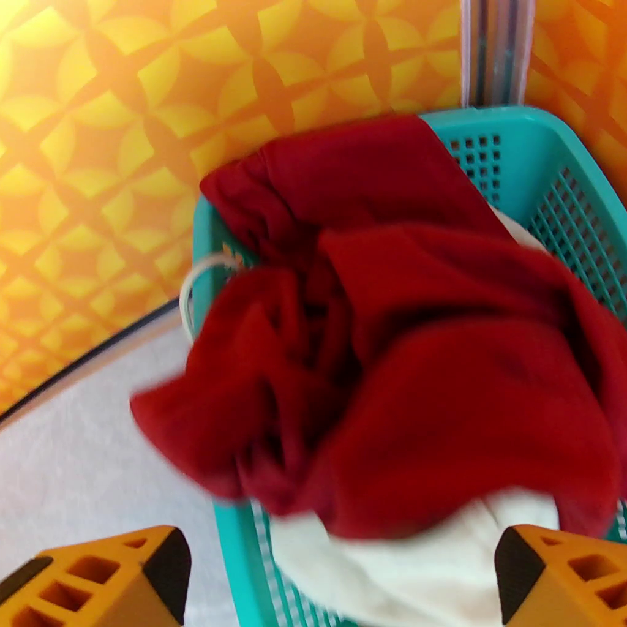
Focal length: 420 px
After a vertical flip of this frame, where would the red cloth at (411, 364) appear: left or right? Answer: Right.
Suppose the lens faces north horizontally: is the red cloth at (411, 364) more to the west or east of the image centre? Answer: East.
